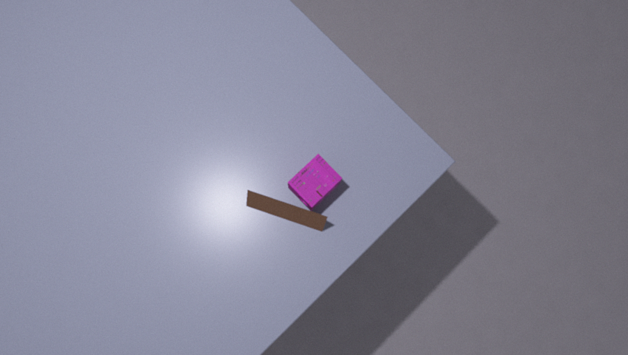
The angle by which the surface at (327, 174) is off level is 0°.
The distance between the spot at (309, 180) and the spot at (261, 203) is 10 cm.
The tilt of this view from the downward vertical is 11°.
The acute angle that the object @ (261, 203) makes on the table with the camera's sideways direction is 19°.
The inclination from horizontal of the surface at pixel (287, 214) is 67°.
